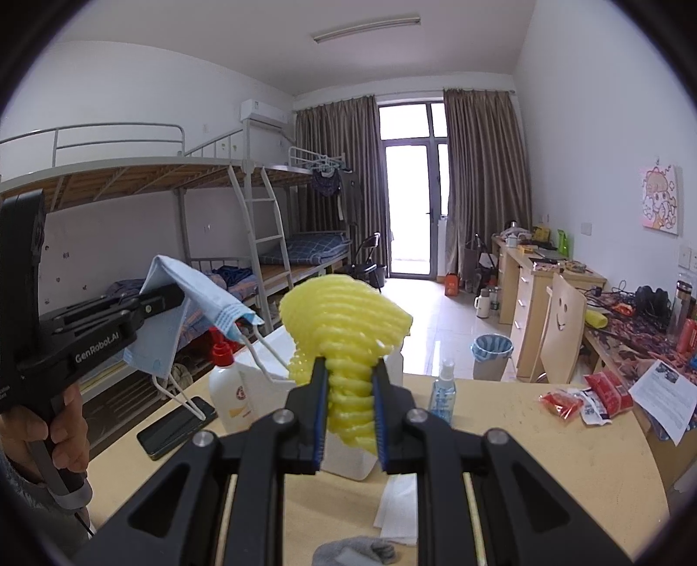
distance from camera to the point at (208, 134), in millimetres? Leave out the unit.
2224
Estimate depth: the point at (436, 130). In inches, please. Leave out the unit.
117.8
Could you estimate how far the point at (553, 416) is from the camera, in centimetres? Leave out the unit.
32.9
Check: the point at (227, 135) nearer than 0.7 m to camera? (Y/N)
N
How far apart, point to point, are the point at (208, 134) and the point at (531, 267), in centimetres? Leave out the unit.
321.6
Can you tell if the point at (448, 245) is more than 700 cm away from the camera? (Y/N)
N
